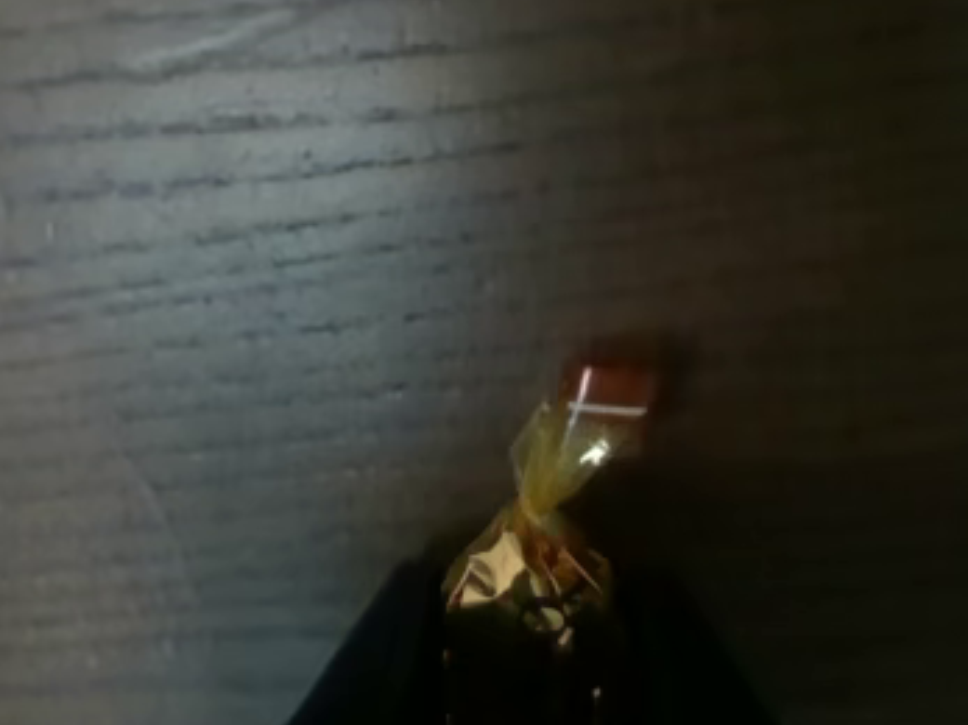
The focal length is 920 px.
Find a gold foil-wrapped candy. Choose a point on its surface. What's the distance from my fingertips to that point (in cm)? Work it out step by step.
Where the fingertips would meet: pixel (556, 568), depth: about 9.9 cm
Gold foil-wrapped candy: pixel (531, 584), depth: about 8.5 cm
Forward = object depth - fingertip depth = 8.5 - 9.9 = -1.4 cm
Right of the fingertips: about -0.2 cm
Down from the fingertips: about -0.3 cm
Total distance = sqrt(forward^2 + right^2 + down^2) = sqrt((-1.4)^2 + (-0.2)^2 + (-0.3)^2) = 1.4 cm
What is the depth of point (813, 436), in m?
0.09
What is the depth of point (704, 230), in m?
0.09
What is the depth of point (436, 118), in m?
0.09
